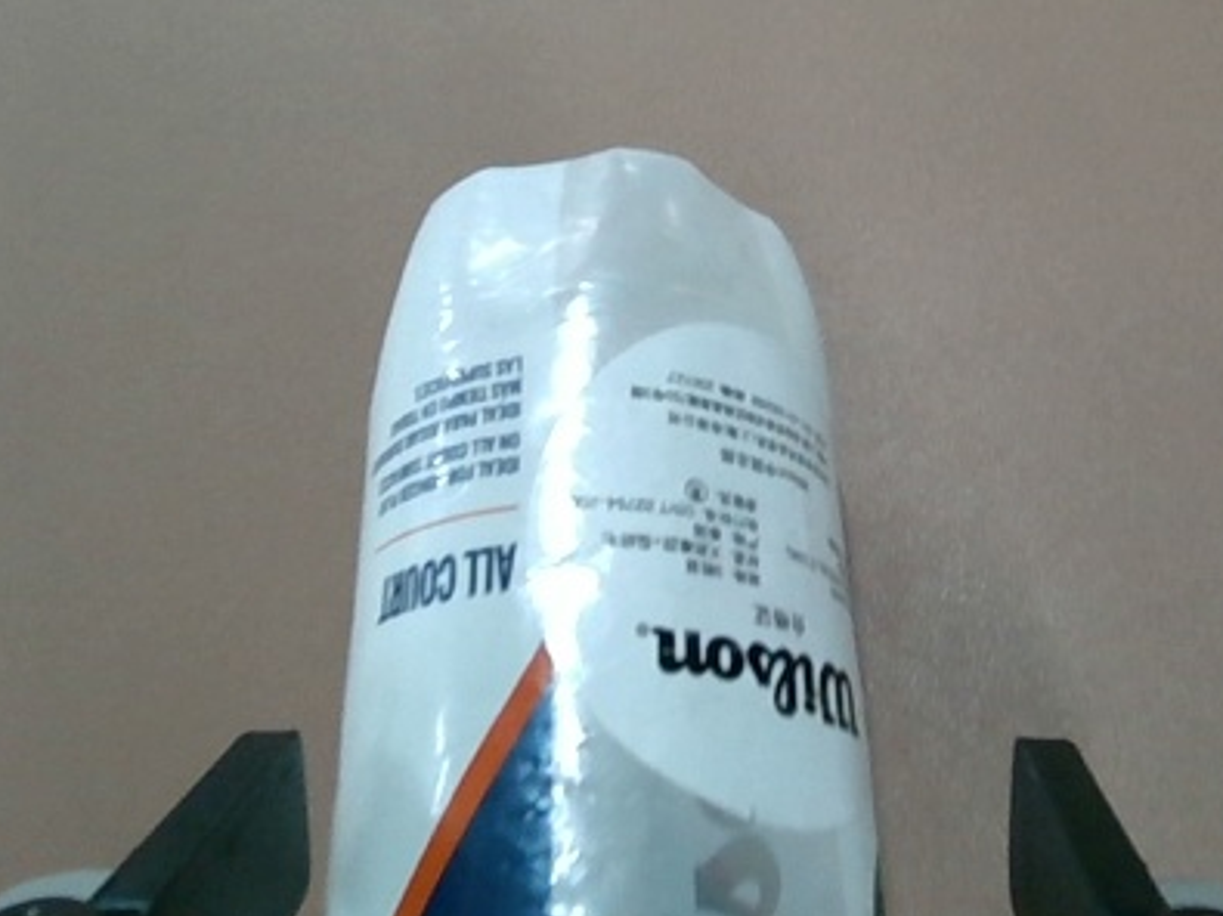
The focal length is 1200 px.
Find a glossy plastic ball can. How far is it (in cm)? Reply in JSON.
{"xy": [617, 654], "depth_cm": 13.6}
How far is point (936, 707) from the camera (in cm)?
20.0
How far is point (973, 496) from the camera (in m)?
0.217
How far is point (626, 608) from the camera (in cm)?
14.0
